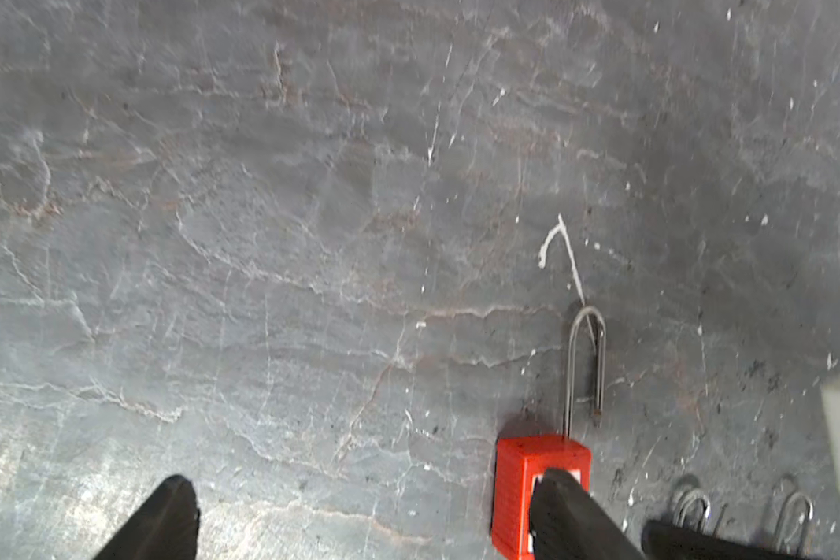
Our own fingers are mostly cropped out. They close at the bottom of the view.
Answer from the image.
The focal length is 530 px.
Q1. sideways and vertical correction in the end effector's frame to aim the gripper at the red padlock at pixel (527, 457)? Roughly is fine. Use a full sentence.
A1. The in-plane displacement from the gripper axis to the red padlock at pixel (527, 457) amounts to 3 inches to the right and 4 inches down.

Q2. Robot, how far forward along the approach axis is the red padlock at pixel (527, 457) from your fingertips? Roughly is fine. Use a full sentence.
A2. Ignoring sideways offset, the red padlock at pixel (527, 457) is ahead of the fingertips along the tool axis by 4 inches.

